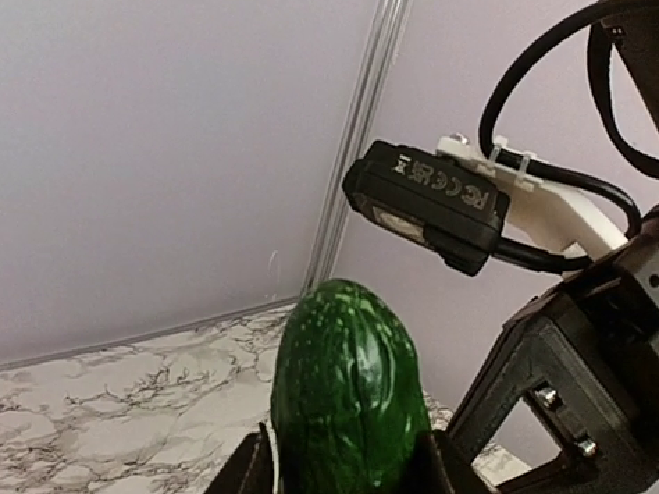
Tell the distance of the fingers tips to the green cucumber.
2.2 centimetres

